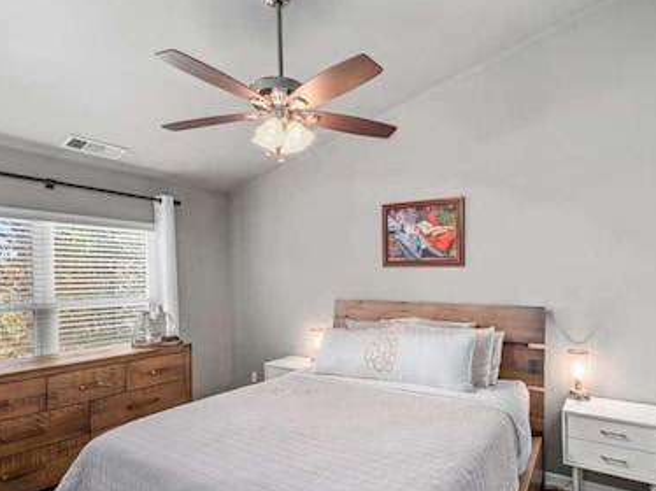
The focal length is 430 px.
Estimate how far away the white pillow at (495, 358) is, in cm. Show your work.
Endpoints: (499, 330), (492, 385)
Physical span: about 35.6 cm
Span in pixels = sqrt((499 - 492)^2 + (385 - 330)^2) = 55 px
Depth = focal length * physical span / span in pixels = 430 * 35.6 / 55 = 278.3 cm
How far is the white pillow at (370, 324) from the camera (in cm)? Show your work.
Endpoints: (343, 322), (391, 324)
Physical span: about 36.2 cm
Span in pixels = sqrt((391 - 343)^2 + (324 - 322)^2) = 48 px
Depth = focal length * physical span / span in pixels = 430 * 36.2 / 48 = 324.3 cm
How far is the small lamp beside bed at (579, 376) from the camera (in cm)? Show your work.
Endpoints: (578, 346), (578, 400)
Physical span: about 33.1 cm
Span in pixels = 400 - 346 = 54 px
Depth = focal length * physical span / span in pixels = 430 * 33.1 / 54 = 263.6 cm
